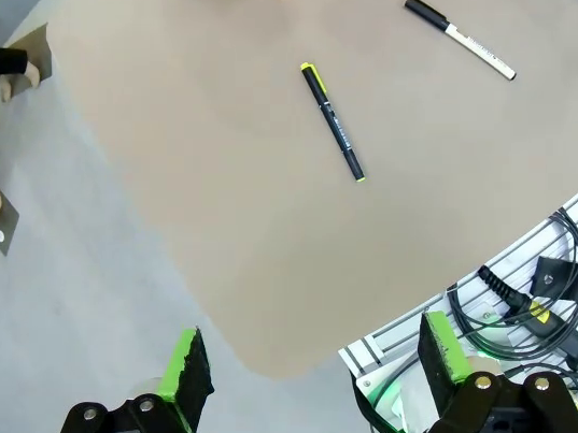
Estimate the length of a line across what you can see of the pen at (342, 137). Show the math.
Real span ≈ 13.4 cm
Edges: (305, 62), (363, 180)
Apparent span = √((363 − 305)² + (180 − 62)²) = 131 px
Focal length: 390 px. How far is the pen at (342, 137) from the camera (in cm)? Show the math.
Distance from the camera = focal length × real span / apparent span = 390 × 13.4 / 131 = 39.9 cm
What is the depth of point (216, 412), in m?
1.477
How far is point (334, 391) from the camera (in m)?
1.360
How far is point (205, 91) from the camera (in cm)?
41.3
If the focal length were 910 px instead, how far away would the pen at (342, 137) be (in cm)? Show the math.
Distance from the camera = focal length × real span / apparent span = 910 × 13.4 / 131 = 93.1 cm
